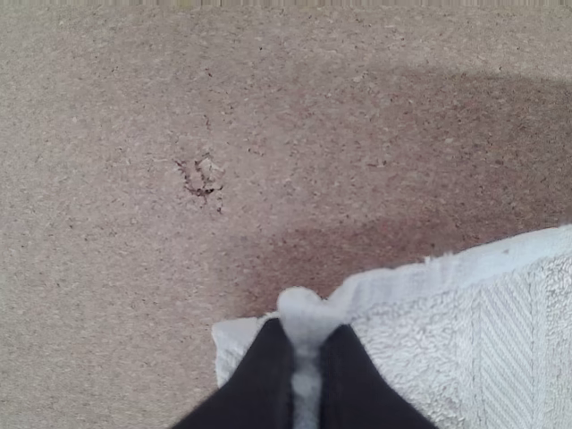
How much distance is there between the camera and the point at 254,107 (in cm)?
14.4

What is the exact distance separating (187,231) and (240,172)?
0.081ft

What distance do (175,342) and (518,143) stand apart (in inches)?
5.06

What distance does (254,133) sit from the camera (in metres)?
0.14

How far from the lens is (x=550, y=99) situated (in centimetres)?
14.3

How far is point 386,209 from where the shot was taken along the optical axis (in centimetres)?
14.7

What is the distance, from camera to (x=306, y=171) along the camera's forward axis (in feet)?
0.48

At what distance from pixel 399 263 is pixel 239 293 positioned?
50 mm

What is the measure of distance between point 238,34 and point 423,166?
0.231 ft

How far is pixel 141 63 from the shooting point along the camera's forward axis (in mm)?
143

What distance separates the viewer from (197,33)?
14.2 cm

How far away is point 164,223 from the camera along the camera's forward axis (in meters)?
0.15

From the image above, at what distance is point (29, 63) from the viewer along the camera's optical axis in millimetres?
143

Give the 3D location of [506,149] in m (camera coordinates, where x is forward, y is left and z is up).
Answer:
(0.145, -0.063, 0.024)

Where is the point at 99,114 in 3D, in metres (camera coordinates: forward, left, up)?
(0.145, 0.068, 0.035)

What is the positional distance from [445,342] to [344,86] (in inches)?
3.18

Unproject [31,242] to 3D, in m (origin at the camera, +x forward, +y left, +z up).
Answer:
(0.149, 0.098, -0.007)

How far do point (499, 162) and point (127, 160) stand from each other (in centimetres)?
11.8
